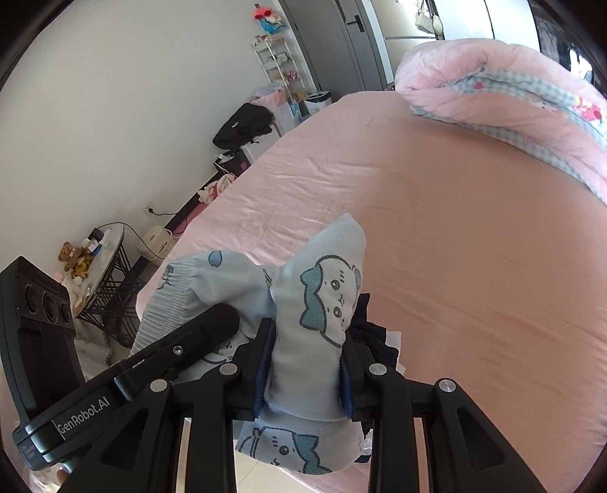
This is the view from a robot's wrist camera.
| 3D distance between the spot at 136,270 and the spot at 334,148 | 1.535m |
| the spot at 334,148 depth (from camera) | 0.639m |
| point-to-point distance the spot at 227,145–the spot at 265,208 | 1.440m |
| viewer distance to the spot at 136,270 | 1.361m |
